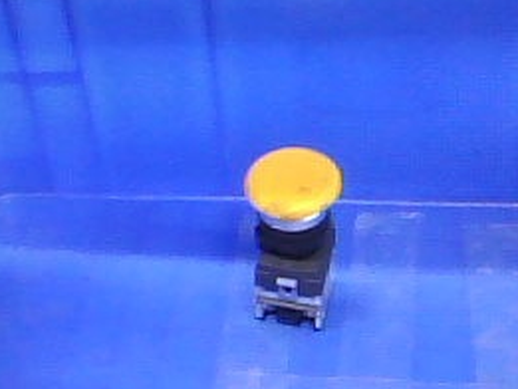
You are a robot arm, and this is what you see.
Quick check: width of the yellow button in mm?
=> roughly 38 mm
